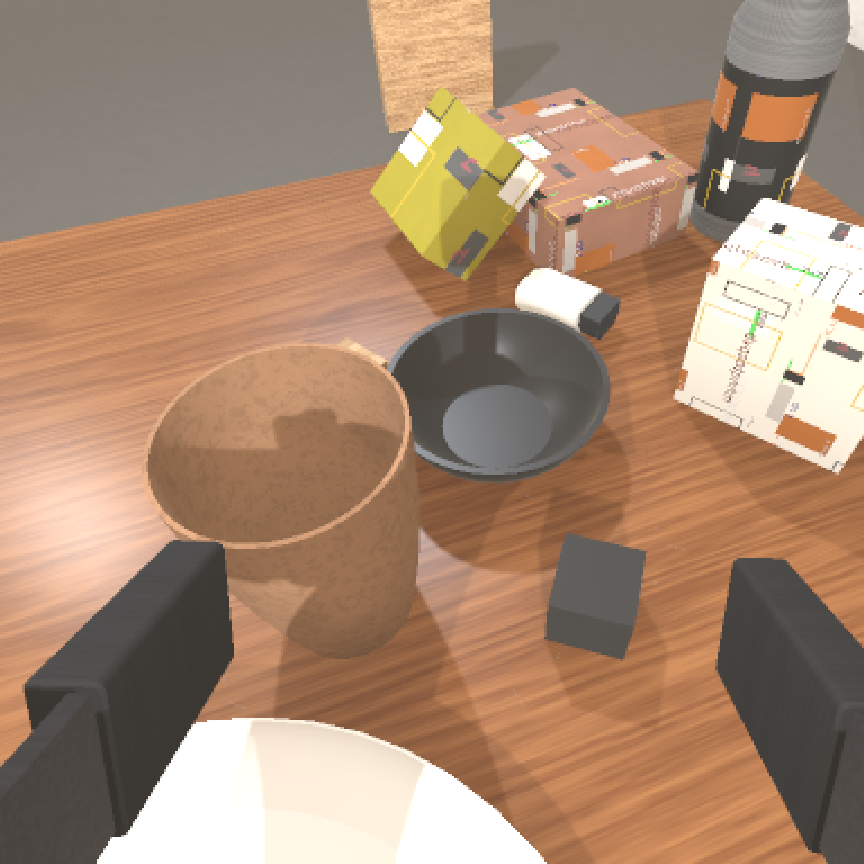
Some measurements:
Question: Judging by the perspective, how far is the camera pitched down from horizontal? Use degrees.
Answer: 50°

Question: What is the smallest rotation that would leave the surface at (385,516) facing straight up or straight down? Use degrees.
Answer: 88°

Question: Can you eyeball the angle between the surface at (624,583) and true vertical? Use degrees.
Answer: 90°

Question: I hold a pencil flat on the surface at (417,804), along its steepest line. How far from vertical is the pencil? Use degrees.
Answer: 61°

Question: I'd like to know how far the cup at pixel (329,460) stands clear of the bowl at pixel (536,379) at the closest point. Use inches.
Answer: 0.9 inches

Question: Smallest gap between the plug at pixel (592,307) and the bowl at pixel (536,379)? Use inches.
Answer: 1.1 inches

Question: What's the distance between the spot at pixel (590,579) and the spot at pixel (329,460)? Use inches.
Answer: 4.0 inches

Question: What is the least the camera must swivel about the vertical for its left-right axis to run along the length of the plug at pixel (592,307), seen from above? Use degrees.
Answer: 39°

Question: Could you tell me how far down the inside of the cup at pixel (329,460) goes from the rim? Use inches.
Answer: 3.8 inches

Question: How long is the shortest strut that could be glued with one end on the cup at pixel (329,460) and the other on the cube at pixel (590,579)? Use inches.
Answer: 1.8 inches

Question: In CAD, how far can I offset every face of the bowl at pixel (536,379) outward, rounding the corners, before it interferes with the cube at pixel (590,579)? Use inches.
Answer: 1.1 inches

